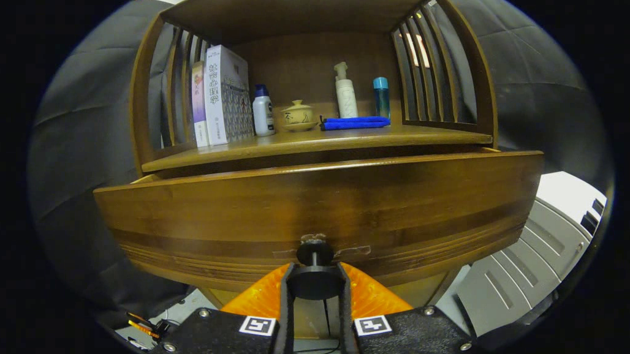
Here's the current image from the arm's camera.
The picture puts the small lidded ceramic pot at pixel (298, 116) at a depth of 42.0 cm.
The camera is separated from the blue-capped bottle at pixel (381, 95) by 42.3 cm.
Along the camera's viewing axis, the surface at (222, 222) is 14.4 cm out.
The 3D distance between the blue-capped bottle at pixel (381, 95) and the small lidded ceramic pot at pixel (298, 116) comes to 20.5 cm.
From the lens, the wooden countertop at pixel (420, 136) is about 21.1 cm away.
The segment joining the wooden countertop at pixel (420, 136) and the folded blue cloth at pixel (353, 120) has a length of 19.3 cm.
From the lens, the white pump bottle at pixel (345, 94) is about 43.6 cm away.
With the surface at (366, 228) set to zero depth, the surface at (288, 75) sits at 35.5 cm.
